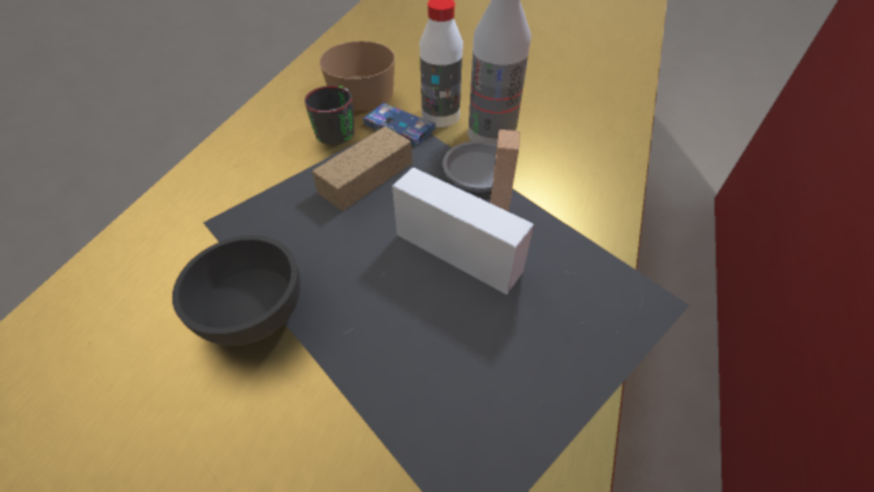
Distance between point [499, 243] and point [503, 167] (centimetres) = 8.0
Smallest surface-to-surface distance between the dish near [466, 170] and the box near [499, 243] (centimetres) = 5.8
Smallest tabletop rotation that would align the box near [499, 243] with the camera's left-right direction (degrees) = 35
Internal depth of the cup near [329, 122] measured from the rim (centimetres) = 4.5
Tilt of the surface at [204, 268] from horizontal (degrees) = 83
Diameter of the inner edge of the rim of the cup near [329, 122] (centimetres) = 5.2
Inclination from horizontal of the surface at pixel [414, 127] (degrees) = 0
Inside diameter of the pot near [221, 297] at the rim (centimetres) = 9.0
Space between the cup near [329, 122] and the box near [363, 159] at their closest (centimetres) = 4.5
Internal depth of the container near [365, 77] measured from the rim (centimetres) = 4.7
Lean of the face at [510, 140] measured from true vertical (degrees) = 90
